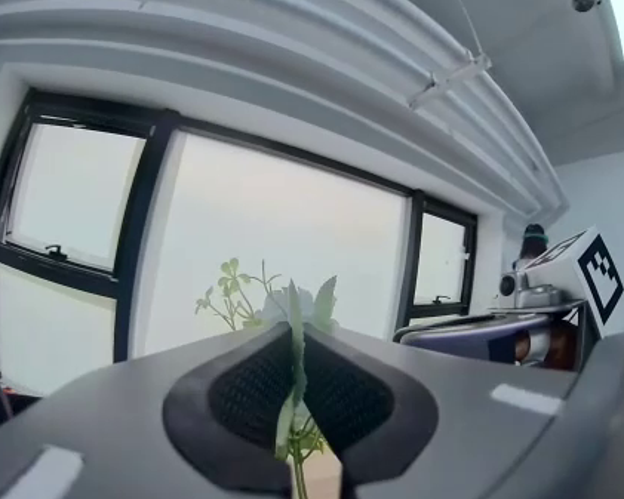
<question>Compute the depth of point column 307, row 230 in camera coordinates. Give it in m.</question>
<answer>1.275</answer>
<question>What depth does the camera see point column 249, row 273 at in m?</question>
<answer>1.147</answer>
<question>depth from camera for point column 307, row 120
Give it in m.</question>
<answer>0.878</answer>
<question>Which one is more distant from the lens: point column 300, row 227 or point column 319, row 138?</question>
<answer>point column 300, row 227</answer>
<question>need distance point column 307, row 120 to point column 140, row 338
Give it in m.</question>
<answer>1.322</answer>
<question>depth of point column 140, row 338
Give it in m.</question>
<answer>0.906</answer>
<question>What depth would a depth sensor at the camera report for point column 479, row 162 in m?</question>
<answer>1.375</answer>
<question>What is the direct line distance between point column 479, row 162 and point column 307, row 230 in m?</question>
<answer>1.374</answer>
